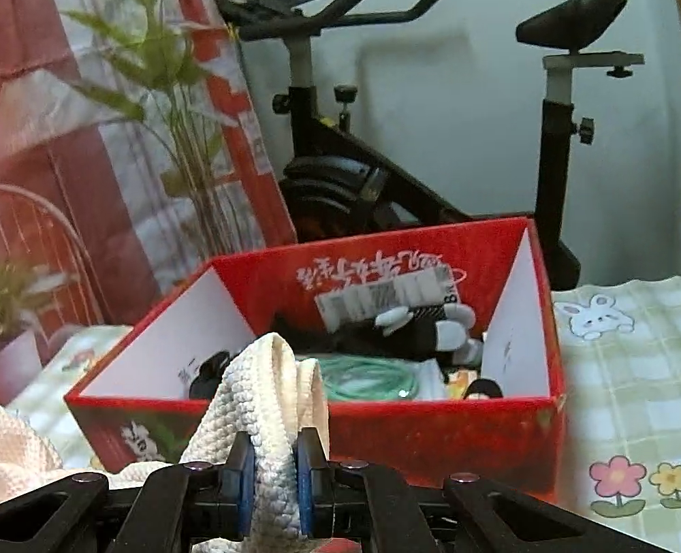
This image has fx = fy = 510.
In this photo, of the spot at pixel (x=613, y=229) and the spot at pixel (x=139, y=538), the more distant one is the spot at pixel (x=613, y=229).
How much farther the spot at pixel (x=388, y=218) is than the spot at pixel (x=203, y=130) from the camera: 215 mm.
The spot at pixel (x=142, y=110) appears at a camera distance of 865 mm.
